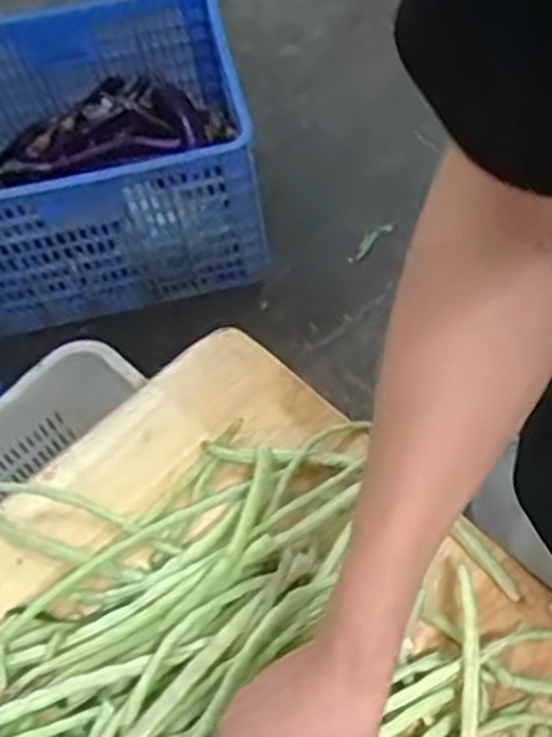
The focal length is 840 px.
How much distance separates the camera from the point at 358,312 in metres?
1.56

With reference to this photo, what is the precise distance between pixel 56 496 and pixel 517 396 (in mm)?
398

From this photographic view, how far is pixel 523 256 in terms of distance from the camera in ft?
1.15

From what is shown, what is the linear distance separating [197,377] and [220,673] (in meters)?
0.25

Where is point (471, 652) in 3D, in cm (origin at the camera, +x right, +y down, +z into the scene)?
(12.8, 18.7, 52.6)

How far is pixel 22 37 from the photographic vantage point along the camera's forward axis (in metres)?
1.59

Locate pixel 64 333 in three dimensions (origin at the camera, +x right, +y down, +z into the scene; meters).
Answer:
(-0.405, -0.063, 1.675)

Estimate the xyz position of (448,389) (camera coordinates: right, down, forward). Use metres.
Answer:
(0.078, 0.010, 0.374)

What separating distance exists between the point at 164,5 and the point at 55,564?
4.309 feet

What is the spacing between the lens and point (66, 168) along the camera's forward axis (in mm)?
1766

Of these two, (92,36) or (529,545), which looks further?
(92,36)

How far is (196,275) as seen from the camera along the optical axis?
5.287 ft

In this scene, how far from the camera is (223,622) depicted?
0.56 metres

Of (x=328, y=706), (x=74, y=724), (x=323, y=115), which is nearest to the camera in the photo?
(x=328, y=706)

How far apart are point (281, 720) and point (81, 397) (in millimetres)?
997

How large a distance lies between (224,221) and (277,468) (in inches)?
37.65

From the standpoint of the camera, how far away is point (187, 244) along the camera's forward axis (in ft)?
5.11

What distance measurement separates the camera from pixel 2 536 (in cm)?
64.0

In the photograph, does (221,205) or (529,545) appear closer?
(529,545)

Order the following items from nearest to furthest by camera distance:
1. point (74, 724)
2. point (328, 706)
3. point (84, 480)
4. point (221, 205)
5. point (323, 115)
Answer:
1. point (328, 706)
2. point (74, 724)
3. point (84, 480)
4. point (221, 205)
5. point (323, 115)

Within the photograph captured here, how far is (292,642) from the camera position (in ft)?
1.74

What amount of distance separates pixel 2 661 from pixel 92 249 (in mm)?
1052
